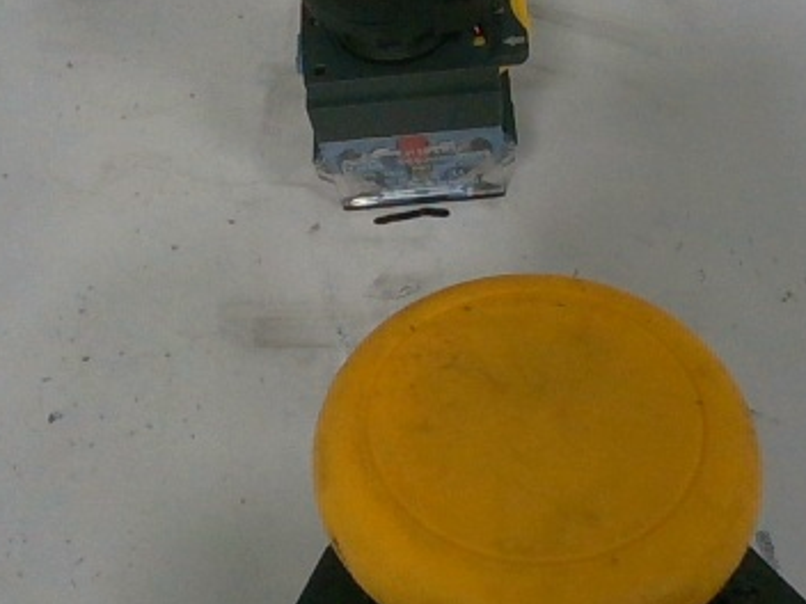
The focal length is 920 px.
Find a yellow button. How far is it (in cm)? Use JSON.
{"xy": [539, 465], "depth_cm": 7.1}
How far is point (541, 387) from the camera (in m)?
0.075
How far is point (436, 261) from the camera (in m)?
0.171
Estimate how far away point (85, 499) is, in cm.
16.0
